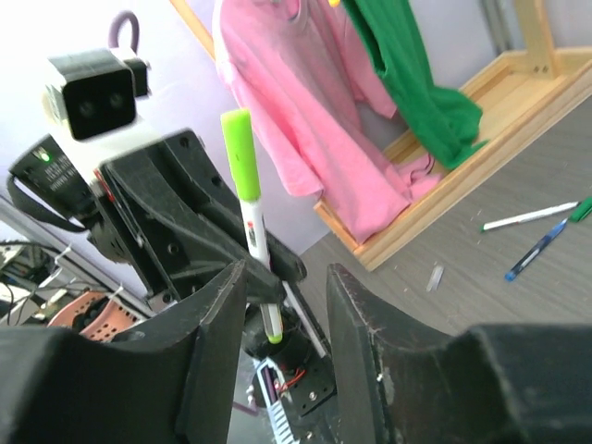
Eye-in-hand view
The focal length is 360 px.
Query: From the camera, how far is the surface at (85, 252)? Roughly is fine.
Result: roughly 0.73 m
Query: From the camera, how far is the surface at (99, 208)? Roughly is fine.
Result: roughly 0.22 m
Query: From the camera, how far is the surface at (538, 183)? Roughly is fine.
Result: roughly 0.57 m
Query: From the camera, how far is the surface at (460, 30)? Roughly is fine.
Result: roughly 0.79 m
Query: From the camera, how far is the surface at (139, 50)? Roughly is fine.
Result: roughly 0.63 m
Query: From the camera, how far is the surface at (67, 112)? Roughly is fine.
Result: roughly 0.19 m
